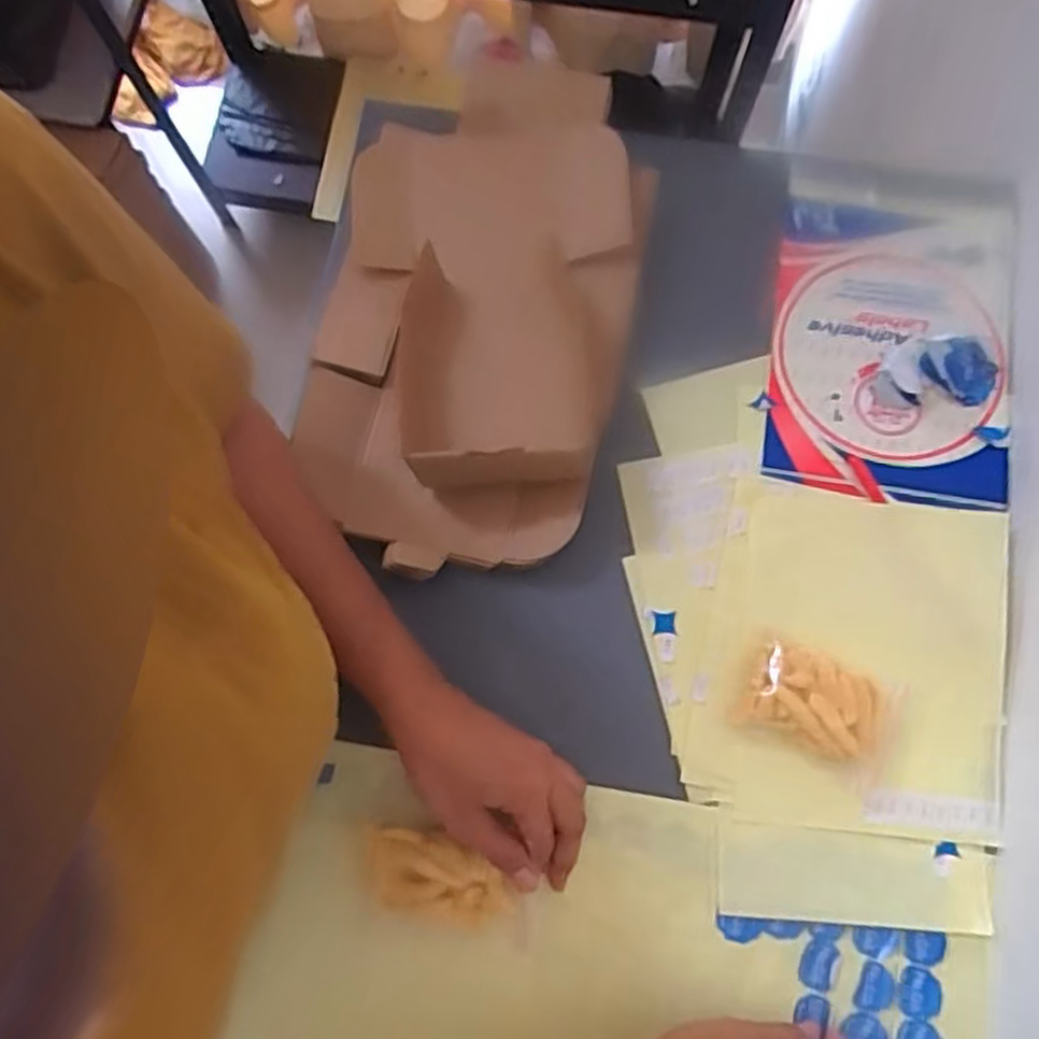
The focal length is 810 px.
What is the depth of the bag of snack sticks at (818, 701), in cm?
50.5
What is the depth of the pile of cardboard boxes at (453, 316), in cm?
54.4
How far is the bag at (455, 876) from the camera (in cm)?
47.2
